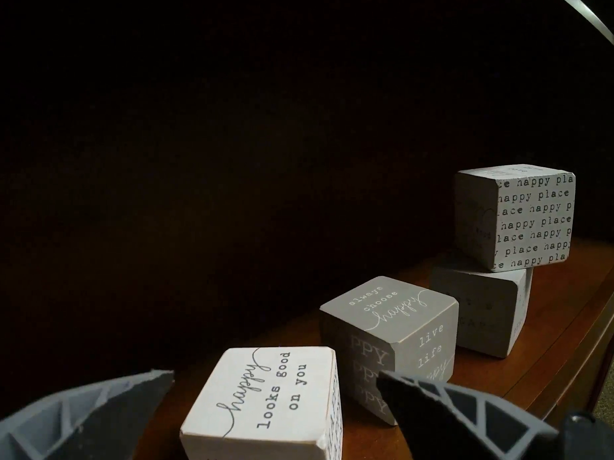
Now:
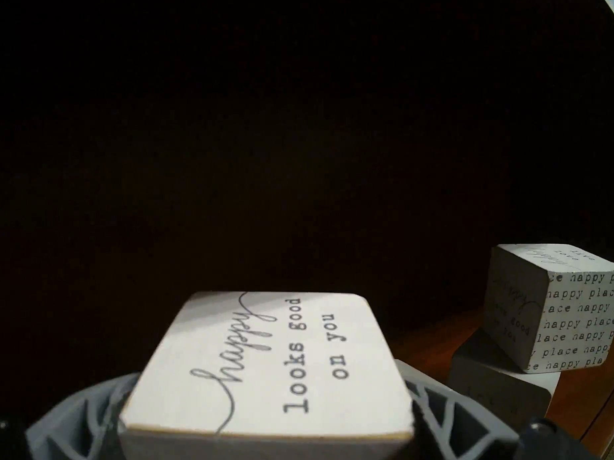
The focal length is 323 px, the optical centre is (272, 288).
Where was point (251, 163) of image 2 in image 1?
[239, 132]
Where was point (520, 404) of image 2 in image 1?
[493, 301]
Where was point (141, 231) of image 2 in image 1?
[152, 201]
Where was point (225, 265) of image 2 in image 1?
[228, 225]
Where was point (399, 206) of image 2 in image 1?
[377, 157]
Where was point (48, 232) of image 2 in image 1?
[74, 210]
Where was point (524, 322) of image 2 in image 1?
[485, 228]
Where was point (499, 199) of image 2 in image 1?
[471, 142]
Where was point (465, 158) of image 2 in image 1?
[433, 107]
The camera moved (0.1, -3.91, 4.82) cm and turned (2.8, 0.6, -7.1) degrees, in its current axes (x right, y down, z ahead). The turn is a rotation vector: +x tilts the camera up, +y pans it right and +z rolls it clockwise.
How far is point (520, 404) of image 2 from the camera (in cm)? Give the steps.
Match in image 1: (493, 301)
Lens distortion: too large to triangulate
Depth ≈ 20.6 cm
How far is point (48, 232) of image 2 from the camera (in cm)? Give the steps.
Match in image 1: (74, 210)
Lens distortion: too large to triangulate
Depth ≈ 25.5 cm
